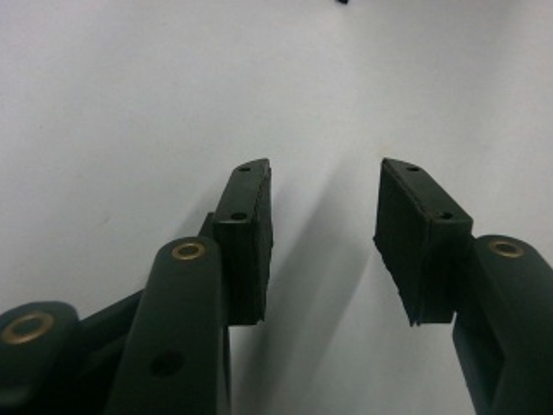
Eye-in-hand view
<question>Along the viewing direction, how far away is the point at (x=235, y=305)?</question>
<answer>It's about 8.0 cm away.</answer>
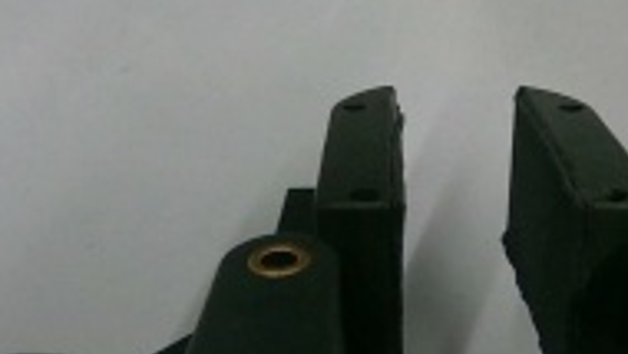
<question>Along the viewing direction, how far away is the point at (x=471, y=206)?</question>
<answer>It's about 12.7 cm away.</answer>
